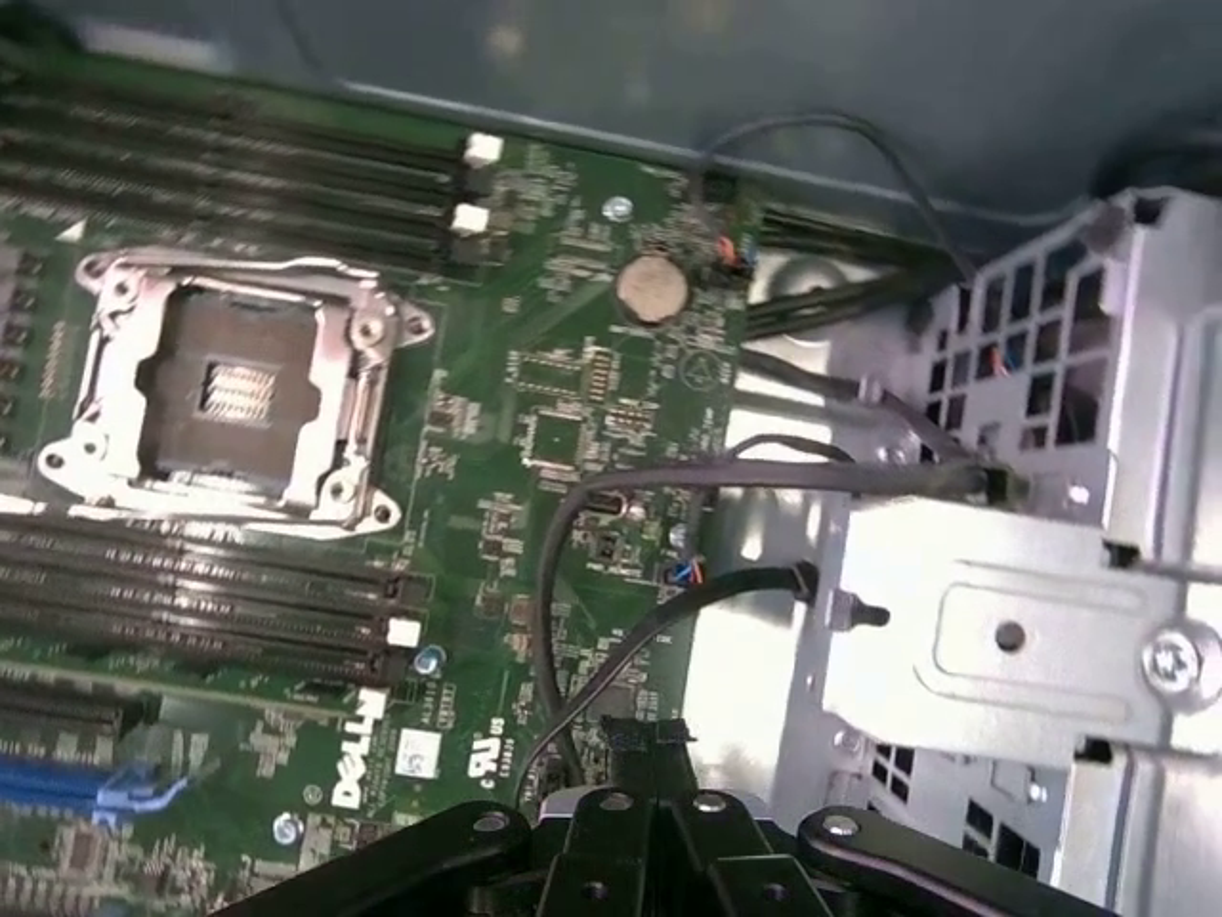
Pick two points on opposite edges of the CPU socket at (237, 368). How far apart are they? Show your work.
True size ≈ 7.5 cm
Edge pixels: (220, 521), (250, 263)
Size in pixels = √((250 - 220)² + (521 - 263)²) = 260 px
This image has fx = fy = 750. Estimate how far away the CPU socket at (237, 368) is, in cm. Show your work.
Depth = focal length × true size / size in pixels = 750 × 7.5 / 260 = 21.6 cm
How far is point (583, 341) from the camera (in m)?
0.23
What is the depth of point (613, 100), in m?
0.20
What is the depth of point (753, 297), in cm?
24.4
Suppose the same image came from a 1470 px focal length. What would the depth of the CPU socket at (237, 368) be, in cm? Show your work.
Depth = focal length × true size / size in pixels = 1470 × 7.5 / 260 = 42.4 cm
